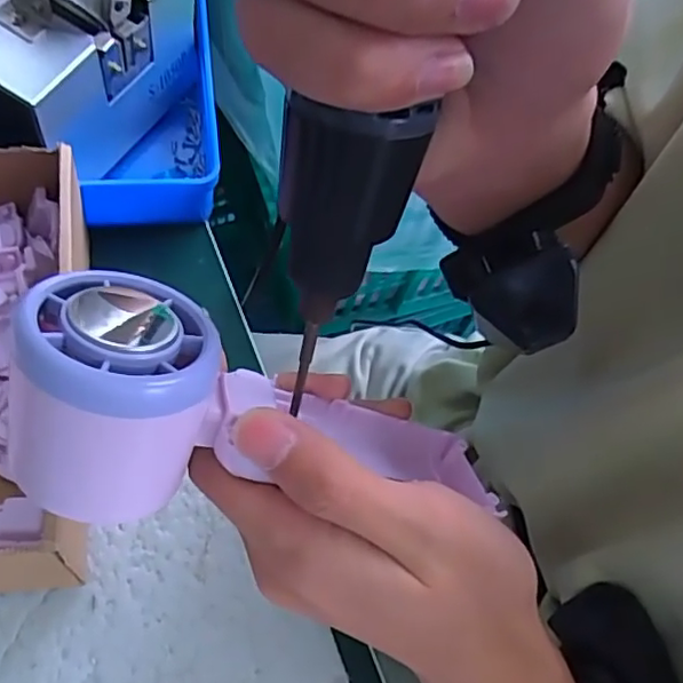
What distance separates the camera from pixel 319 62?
0.13 m

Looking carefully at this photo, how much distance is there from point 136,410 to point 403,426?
0.12 m

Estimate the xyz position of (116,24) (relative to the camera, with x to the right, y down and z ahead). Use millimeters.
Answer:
(-112, -151, 335)

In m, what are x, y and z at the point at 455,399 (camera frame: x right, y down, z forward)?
(0.074, 0.043, 0.470)

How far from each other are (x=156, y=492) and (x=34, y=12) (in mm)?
250

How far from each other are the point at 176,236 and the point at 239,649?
0.743 ft

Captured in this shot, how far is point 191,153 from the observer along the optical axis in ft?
1.32

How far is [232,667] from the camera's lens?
0.920 ft

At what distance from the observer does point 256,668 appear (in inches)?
11.11

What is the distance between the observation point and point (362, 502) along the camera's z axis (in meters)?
0.18

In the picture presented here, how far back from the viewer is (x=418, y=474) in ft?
0.83

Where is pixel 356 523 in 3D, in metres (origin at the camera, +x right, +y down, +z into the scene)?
(0.003, 0.051, 0.184)

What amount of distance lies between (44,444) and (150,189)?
0.20m

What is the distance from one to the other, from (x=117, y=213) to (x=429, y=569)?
267 millimetres

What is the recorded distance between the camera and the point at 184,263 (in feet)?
1.23

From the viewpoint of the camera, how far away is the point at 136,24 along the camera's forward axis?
342 mm

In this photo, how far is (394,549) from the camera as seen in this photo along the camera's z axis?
0.19 metres

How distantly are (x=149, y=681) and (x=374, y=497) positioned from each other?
165 mm
